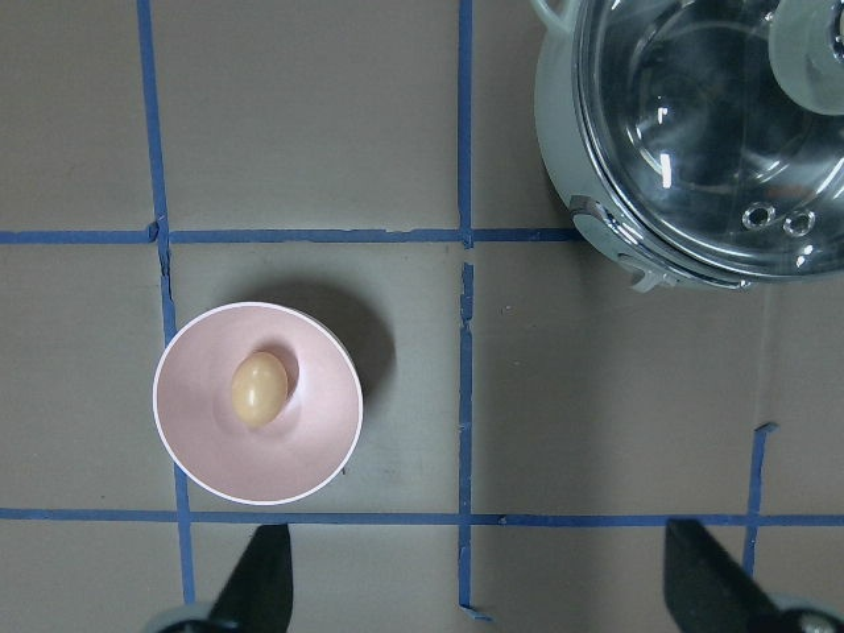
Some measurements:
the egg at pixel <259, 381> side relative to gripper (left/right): Left.
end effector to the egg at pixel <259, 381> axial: 30 centimetres.
